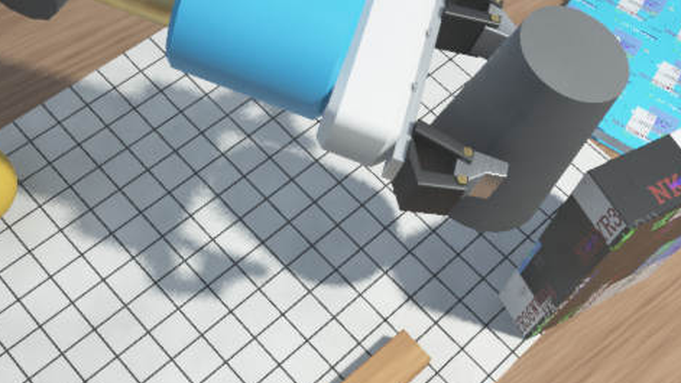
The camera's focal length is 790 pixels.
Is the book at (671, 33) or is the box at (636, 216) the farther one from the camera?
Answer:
I think the book.
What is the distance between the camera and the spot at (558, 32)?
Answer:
13.5 inches, roughly.
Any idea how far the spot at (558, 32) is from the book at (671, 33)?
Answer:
It's about 13.8 inches.
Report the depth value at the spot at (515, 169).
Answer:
14.3 inches or so.
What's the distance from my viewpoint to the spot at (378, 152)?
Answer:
13.7 inches from the camera.
